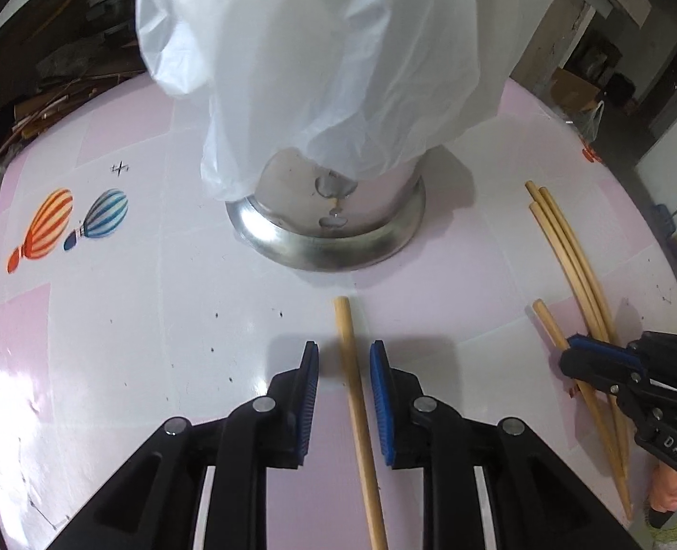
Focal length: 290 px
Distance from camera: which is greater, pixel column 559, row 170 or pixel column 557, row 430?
Pixel column 559, row 170

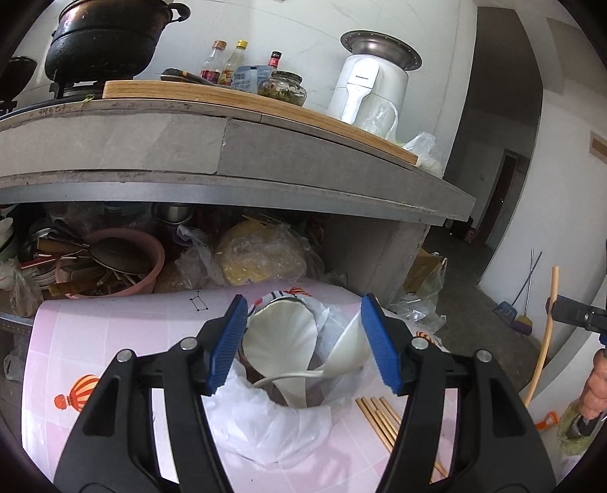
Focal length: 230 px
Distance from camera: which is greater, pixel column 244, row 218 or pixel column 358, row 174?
Pixel column 244, row 218

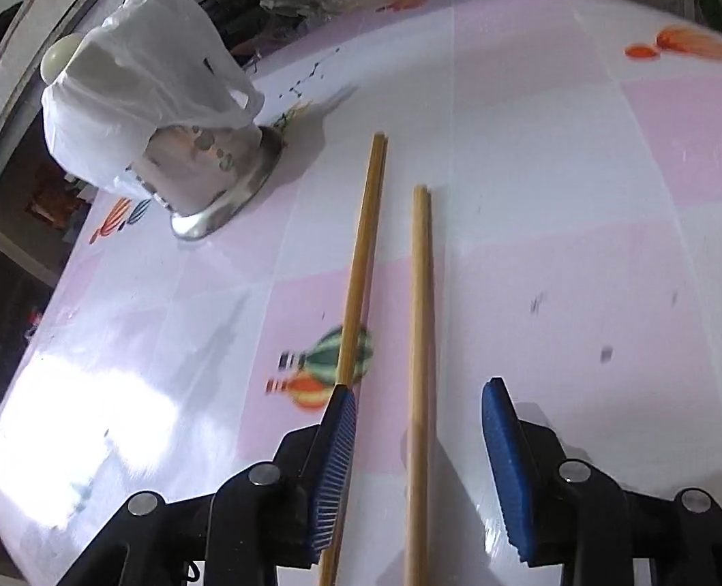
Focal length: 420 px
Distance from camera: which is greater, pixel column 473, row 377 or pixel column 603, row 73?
Pixel column 603, row 73

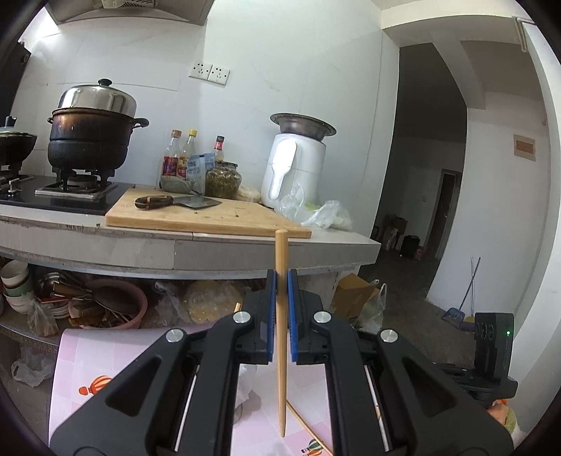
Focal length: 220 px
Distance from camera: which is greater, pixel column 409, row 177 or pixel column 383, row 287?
Pixel column 409, row 177

